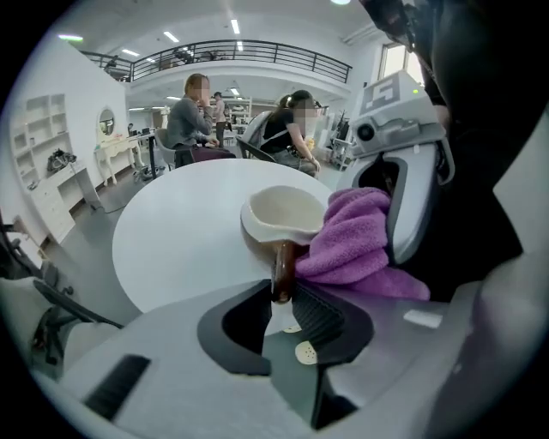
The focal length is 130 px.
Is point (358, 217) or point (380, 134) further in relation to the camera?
point (380, 134)

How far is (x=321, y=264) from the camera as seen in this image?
0.068 metres

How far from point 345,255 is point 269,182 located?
1.072 ft

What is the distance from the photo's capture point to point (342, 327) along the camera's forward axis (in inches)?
1.72

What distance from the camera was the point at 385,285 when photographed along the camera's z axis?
5.4 cm

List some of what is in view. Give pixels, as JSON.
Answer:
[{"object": "dark-railed mezzanine balcony", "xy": [250, 53]}, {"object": "daylit window", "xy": [394, 61]}]

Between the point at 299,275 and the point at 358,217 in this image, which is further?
the point at 299,275

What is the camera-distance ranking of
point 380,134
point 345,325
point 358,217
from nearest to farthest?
1. point 345,325
2. point 358,217
3. point 380,134

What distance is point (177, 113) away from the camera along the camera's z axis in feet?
2.155

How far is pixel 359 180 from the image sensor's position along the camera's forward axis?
0.109 metres

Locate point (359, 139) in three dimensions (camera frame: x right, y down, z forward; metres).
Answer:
(0.085, -0.082, 0.109)

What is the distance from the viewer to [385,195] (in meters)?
0.066

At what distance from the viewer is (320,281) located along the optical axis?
71 mm

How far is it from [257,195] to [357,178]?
0.339 ft

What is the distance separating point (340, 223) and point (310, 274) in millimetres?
44

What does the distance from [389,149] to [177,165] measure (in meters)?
1.176

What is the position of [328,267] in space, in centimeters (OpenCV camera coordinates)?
(2.8, 2.7, 6.6)

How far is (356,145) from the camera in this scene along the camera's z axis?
11.7cm
